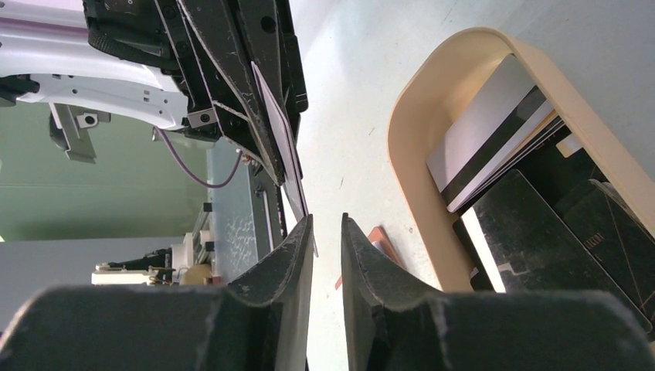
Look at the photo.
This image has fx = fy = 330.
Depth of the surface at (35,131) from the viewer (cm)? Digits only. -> 140
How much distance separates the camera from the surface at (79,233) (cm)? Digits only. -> 197
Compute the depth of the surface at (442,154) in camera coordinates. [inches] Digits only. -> 9
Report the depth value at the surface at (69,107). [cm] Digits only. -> 86
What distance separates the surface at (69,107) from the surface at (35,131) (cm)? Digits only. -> 78
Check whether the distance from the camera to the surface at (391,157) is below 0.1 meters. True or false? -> false
